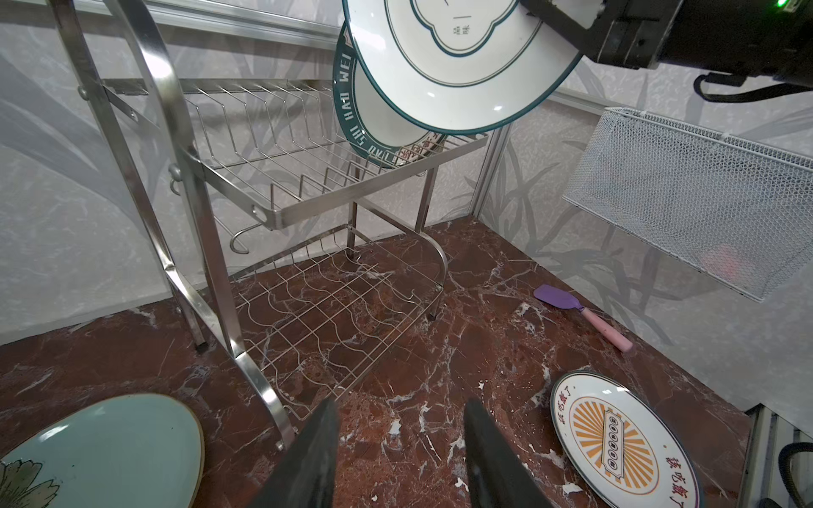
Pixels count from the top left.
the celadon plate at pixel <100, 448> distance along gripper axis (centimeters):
13.5
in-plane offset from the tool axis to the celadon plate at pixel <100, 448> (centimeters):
left 33.6, down 23.6
